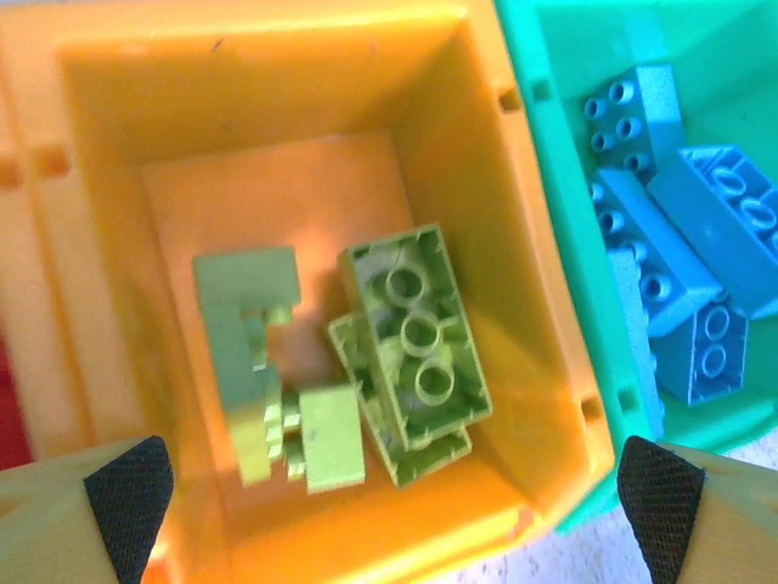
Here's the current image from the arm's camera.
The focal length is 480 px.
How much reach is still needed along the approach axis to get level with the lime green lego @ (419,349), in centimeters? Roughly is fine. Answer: 6
